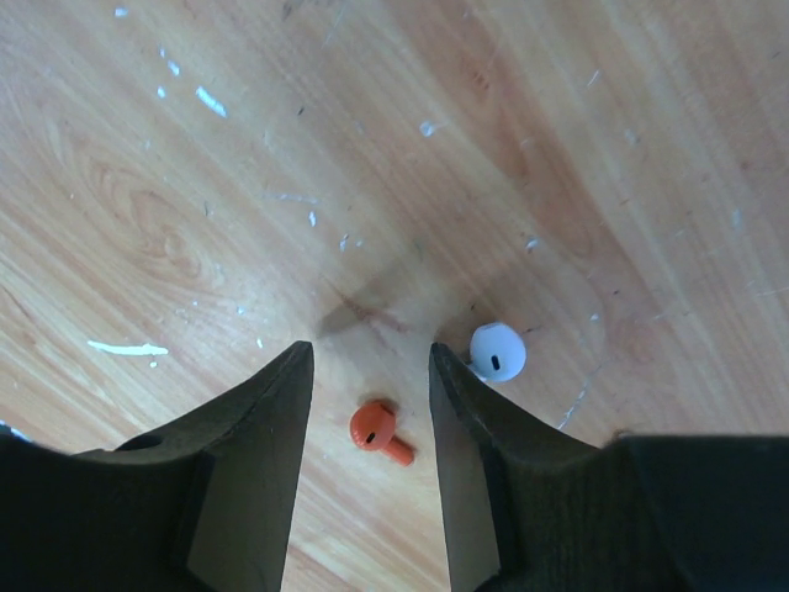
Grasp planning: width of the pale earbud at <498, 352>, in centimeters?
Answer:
I'd put it at 1.6 centimeters.
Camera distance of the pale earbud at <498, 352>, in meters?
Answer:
Around 0.138 meters.
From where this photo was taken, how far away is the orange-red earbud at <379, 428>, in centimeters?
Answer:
I'd estimate 16.5 centimeters.
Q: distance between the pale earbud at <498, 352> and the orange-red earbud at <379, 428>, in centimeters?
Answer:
Best guess: 5.3 centimeters.
